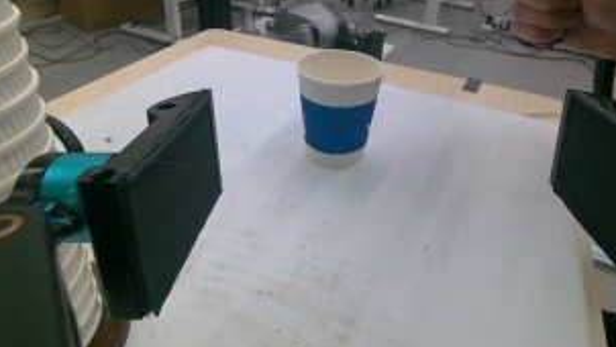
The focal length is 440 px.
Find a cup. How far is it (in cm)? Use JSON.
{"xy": [339, 141], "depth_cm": 39.9}
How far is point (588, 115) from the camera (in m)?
0.078
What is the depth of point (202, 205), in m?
0.085
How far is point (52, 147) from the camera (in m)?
0.199
